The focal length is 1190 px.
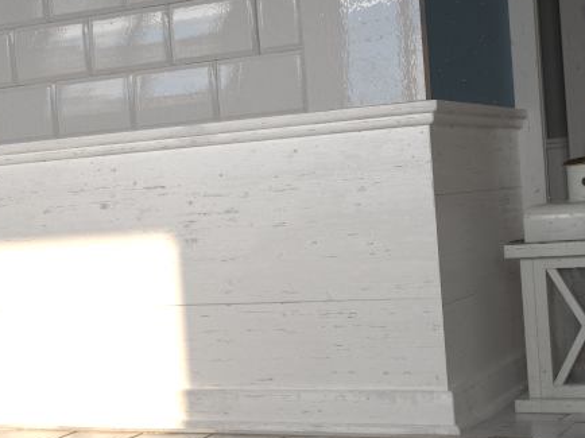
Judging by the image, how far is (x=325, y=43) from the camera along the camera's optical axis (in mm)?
2173

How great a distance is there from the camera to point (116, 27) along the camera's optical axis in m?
2.37

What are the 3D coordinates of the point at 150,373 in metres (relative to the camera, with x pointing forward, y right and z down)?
(2.41, -0.29, 0.31)

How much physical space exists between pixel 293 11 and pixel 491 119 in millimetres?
483

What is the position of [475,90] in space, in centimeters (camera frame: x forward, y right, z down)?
(237, 36, -26)

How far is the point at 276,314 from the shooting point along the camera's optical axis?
2.28 meters

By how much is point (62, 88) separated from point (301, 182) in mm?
562

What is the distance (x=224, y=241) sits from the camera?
7.61 feet

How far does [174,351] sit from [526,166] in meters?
0.87

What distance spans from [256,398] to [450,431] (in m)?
0.40

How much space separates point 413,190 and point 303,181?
0.22 m

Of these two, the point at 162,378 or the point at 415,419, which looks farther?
the point at 162,378

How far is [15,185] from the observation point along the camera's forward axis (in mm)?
2543

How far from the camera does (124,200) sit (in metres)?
2.42

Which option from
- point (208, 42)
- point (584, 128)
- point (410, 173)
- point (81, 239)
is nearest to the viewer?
point (410, 173)

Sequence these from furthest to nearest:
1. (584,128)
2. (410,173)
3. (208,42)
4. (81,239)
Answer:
(584,128) > (81,239) > (208,42) > (410,173)

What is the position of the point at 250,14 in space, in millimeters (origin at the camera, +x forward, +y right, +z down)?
(2239, -79, -384)

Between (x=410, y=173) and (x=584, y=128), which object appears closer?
(x=410, y=173)

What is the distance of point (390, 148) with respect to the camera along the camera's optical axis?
2.15m

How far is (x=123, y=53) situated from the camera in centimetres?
237

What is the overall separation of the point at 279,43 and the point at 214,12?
150 millimetres

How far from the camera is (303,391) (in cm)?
225

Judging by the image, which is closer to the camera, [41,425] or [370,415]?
[370,415]
